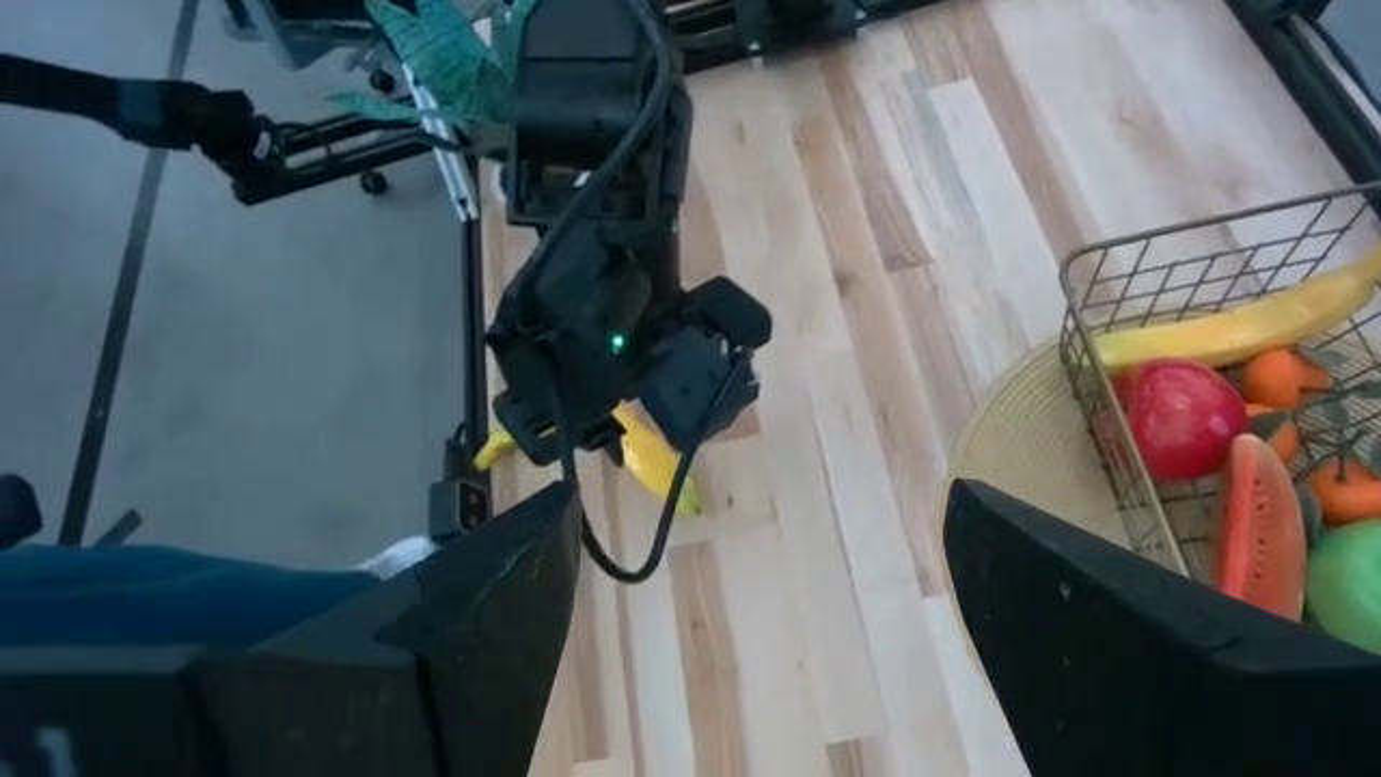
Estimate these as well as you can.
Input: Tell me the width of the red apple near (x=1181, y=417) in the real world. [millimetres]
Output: The red apple near (x=1181, y=417) measures 70 mm across.
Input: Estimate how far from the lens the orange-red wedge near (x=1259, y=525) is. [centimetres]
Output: From the lens, the orange-red wedge near (x=1259, y=525) is about 39.6 cm away.
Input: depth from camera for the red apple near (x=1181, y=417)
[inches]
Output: The red apple near (x=1181, y=417) is at a depth of 17.1 in.
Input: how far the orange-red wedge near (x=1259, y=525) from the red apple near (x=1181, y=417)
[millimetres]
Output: The actual distance between the orange-red wedge near (x=1259, y=525) and the red apple near (x=1181, y=417) is close to 74 mm.
